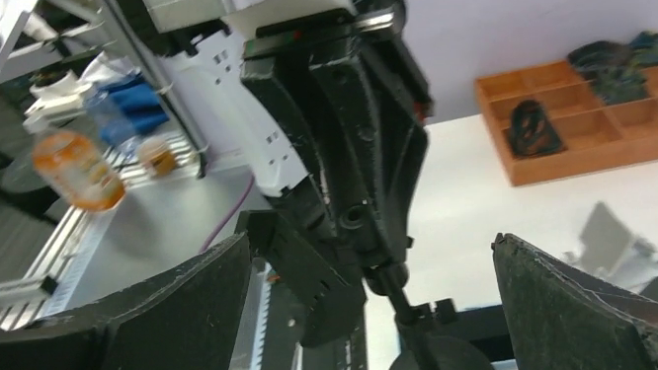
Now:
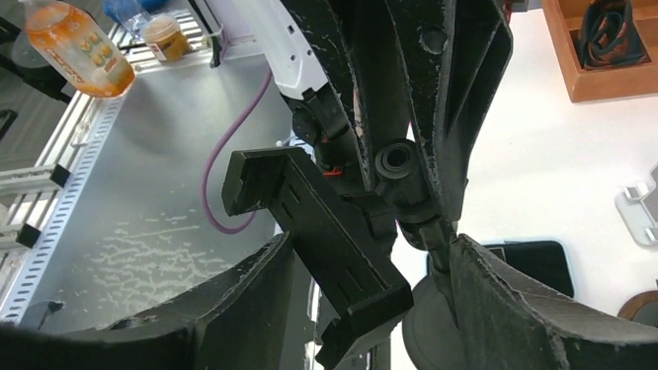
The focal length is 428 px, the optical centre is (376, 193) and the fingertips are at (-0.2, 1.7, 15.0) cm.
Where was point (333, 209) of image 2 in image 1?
[310, 242]
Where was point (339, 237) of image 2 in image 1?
[314, 261]
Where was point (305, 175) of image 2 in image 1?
[291, 224]
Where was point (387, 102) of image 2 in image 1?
[340, 177]
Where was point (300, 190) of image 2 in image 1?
[287, 236]
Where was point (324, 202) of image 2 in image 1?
[304, 239]
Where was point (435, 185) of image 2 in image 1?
[382, 233]
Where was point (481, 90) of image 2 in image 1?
[406, 166]
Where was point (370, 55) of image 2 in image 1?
[330, 147]
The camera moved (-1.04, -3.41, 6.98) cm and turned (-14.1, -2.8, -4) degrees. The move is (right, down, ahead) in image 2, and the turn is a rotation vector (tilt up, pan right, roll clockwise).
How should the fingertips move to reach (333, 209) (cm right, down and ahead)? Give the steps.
Match in image 1: (310, 242)
Lens distortion: small
With the camera's turn undone = (310, 242) rotated by (14.1, 2.8, 4) degrees = (332, 132)
Parallax in y = 132 - 209 = -77 px
Pixels from centre = 132 - 193 = -61 px
Depth = (focal length × move down - pixels from centre × move ahead) / parallax = (428 × (-3.41) - (-61) × 6.98) / (-77) = (-1459.48 - (-425.78)) / (-77) = -1033.7 / (-77) = 13.4 cm
Right of the camera = (x - centre x) × depth / focal length = (333 - 376) × 13.4 / 428 = -1.3 cm
Down from the camera = (y - centre y) × depth / focal length = (209 - 193) × 13.4 / 428 = 0.5 cm
From the fingertips = (right, down, depth) - fingertips = (-1.3, 0.5, 13.4) - (-0.2, 1.7, 15.0) = (-1.1, -1.2, -1.6) cm
Would the fingertips close on that exact spot? no
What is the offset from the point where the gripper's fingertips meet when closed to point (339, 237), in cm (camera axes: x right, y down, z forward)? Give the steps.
Match in image 1: (314, 261)
Lens distortion: small
With the camera's turn undone = (314, 261) rotated by (14.1, 2.8, 4) degrees = (335, 151)
Parallax in y = 151 - 237 = -86 px
Pixels from centre = 151 - 193 = -42 px
Depth = (focal length × move down - pixels from centre × move ahead) / parallax = (428 × (-3.41) - (-42) × 6.98) / (-86) = (-1459.48 - (-293.16)) / (-86) = -1166.32 / (-86) = 13.6 cm
Right of the camera = (x - centre x) × depth / focal length = (339 - 376) × 13.6 / 428 = -1.2 cm
Down from the camera = (y - centre y) × depth / focal length = (237 - 193) × 13.6 / 428 = 1.4 cm
From the fingertips = (right, down, depth) - fingertips = (-1.2, 1.4, 13.6) - (-0.2, 1.7, 15.0) = (-1.0, -0.3, -1.4) cm
Would the fingertips close on that exact spot? maybe
